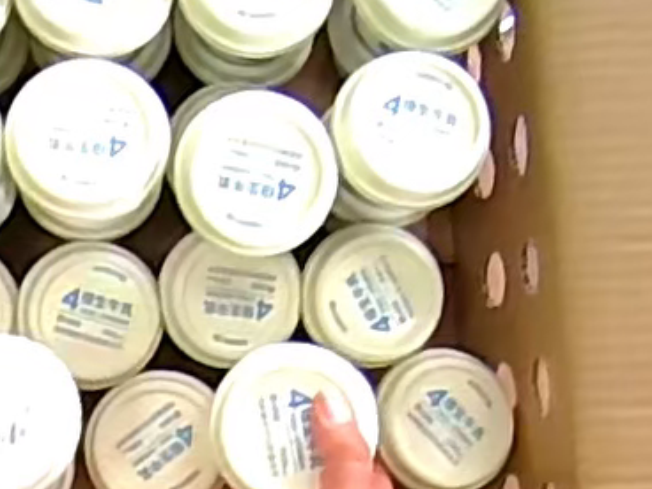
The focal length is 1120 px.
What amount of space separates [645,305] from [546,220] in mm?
57

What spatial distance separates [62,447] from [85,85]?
0.517 feet

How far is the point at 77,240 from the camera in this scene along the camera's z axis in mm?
549

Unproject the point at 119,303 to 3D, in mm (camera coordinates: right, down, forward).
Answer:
(-100, 29, 538)

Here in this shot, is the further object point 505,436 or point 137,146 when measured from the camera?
point 505,436

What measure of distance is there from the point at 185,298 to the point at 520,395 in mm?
172

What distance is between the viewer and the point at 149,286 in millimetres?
544

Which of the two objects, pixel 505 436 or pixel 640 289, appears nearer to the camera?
pixel 640 289

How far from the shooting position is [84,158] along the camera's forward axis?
48.1cm

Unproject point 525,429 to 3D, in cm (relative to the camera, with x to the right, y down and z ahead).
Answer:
(9.7, 9.0, 55.5)

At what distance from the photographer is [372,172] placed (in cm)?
49.9

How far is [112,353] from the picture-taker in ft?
1.762

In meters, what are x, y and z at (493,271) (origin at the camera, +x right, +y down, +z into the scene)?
(0.087, 0.015, 0.599)

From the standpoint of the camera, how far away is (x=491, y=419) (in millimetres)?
560

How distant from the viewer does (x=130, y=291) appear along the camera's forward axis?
541 mm

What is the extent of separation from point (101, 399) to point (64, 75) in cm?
15.9

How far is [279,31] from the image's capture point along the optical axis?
50.6 centimetres

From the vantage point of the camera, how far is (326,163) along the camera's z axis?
49.5 cm

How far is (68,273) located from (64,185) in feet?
0.238

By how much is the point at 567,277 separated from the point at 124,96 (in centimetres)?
20.8

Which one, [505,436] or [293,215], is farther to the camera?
[505,436]
